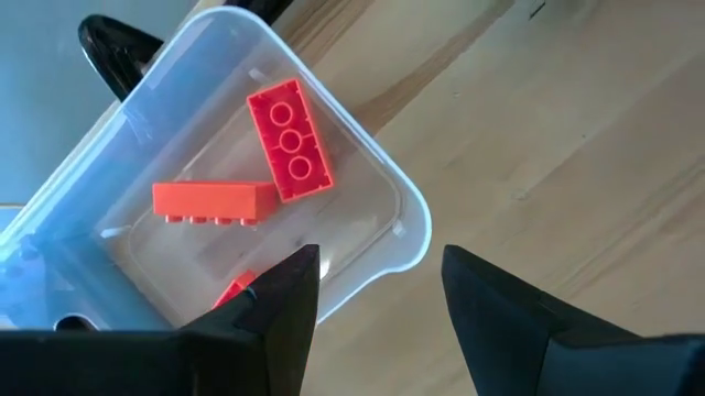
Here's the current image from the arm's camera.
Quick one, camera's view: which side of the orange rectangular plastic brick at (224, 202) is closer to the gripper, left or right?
right
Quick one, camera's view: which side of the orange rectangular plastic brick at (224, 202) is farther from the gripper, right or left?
left
